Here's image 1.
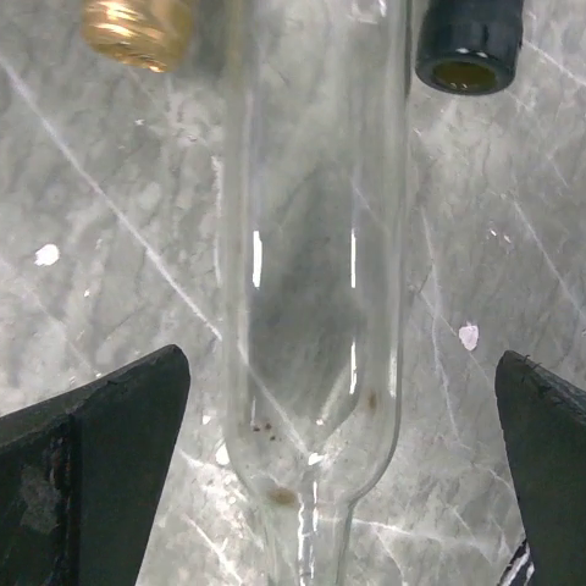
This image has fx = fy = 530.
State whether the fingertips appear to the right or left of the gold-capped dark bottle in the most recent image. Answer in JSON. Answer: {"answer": "right"}
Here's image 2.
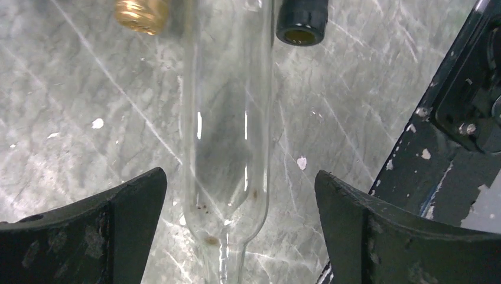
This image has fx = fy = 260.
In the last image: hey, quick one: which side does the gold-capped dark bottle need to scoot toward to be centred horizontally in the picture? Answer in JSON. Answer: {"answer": "right"}
